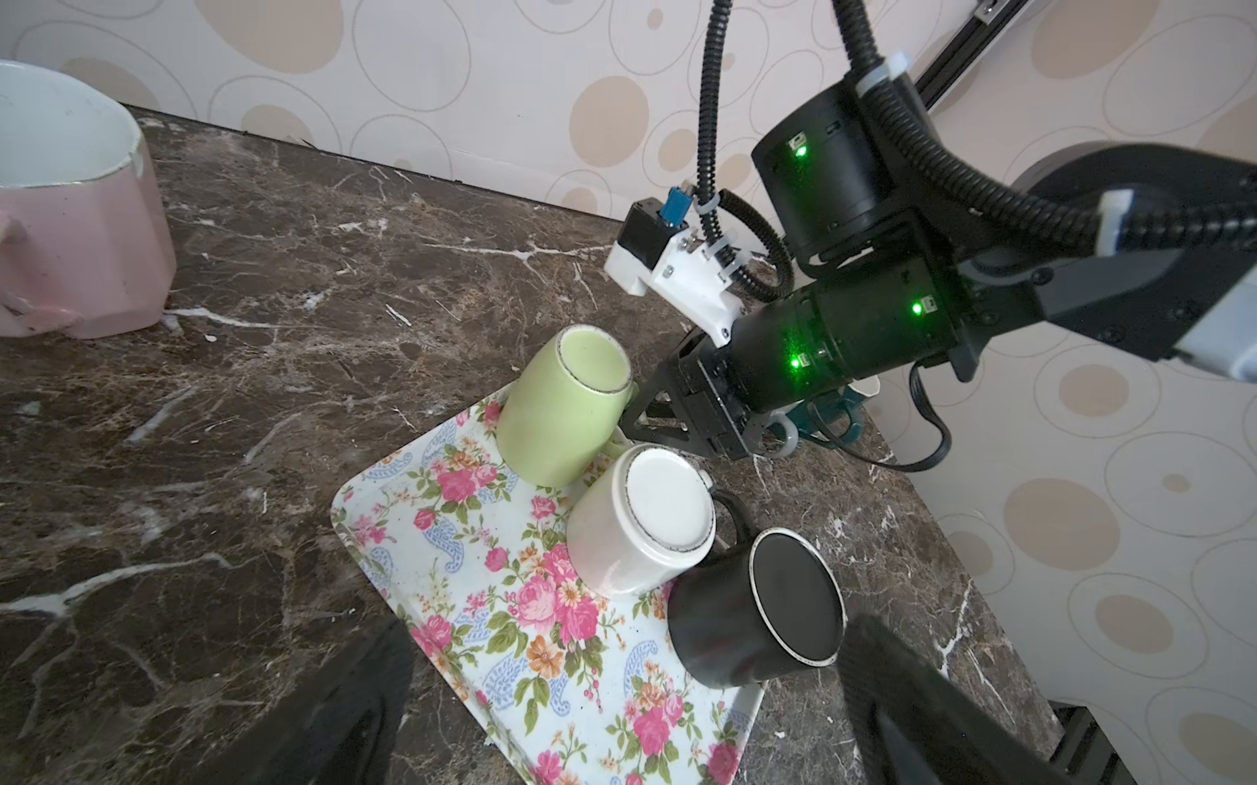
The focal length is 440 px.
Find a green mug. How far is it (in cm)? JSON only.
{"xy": [565, 407], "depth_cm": 29.2}
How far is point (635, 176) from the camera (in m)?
0.621
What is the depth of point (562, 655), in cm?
28.9
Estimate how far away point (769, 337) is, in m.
0.240
